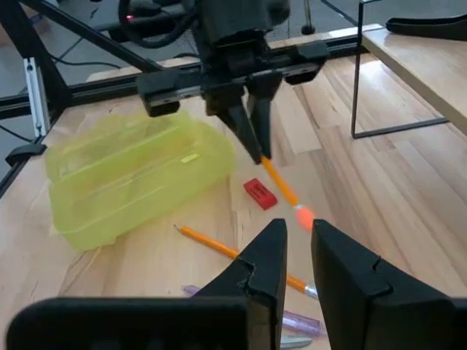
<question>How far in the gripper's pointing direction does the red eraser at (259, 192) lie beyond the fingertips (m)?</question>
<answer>0.259m</answer>
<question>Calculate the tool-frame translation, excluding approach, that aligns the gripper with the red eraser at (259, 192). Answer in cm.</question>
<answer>left 2.7cm, down 9.9cm</answer>
